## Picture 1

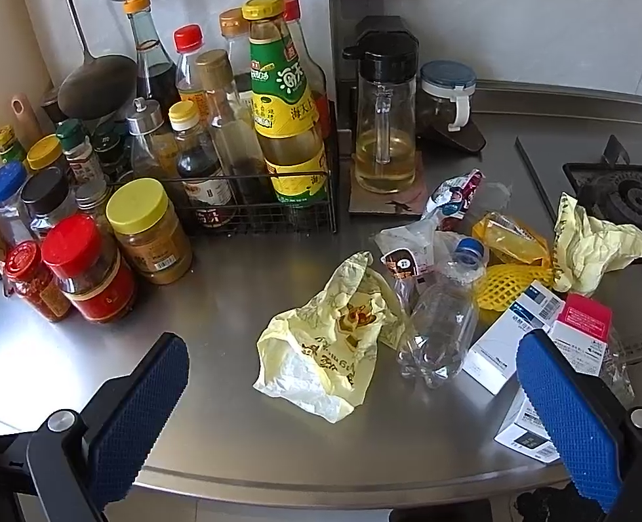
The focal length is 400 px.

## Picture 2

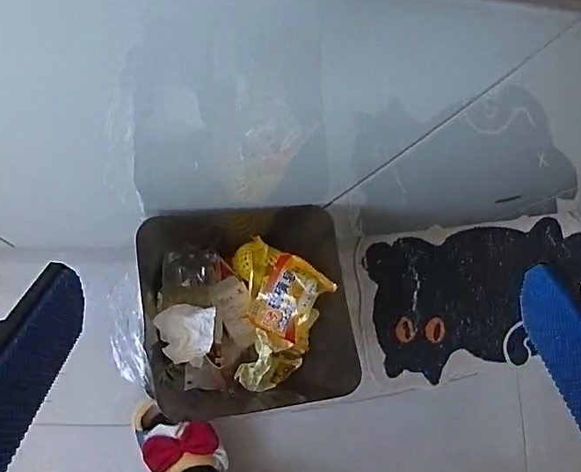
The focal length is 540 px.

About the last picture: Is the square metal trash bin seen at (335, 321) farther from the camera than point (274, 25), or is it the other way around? The square metal trash bin seen at (335, 321) is further away.
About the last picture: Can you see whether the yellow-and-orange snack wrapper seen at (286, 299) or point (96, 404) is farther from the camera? Point (96, 404) is the farther one.
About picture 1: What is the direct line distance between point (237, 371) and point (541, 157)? 19.8in
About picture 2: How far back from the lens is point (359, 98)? 10.6in or so.
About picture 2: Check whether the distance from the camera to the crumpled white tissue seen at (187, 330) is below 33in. yes
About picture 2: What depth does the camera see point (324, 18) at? Point (324, 18) sits about 7.2in away.
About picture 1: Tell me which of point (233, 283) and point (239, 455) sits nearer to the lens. It looks like point (239, 455) is nearer.
